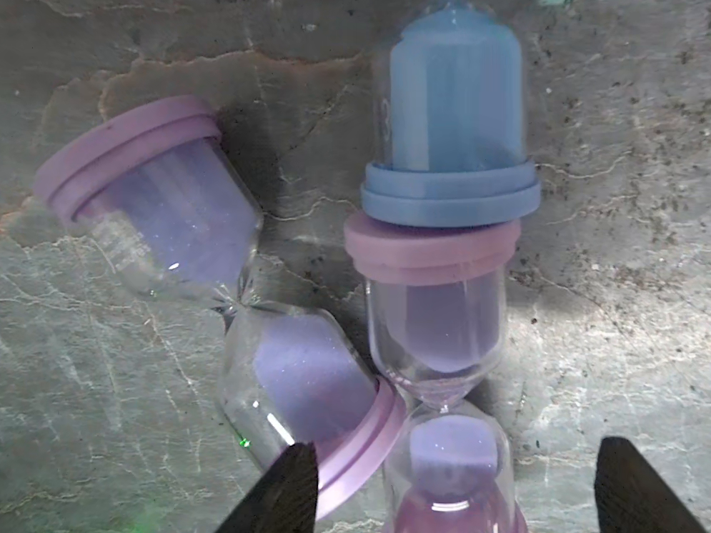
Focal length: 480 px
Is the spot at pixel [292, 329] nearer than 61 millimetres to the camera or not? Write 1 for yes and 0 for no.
0
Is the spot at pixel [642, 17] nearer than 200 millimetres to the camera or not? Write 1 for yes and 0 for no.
1
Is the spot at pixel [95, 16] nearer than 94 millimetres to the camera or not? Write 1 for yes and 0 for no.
0
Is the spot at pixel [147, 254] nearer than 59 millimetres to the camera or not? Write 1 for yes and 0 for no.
0
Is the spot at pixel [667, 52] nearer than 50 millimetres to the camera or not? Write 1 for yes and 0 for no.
0
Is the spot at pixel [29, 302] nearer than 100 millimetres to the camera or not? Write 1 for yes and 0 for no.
0
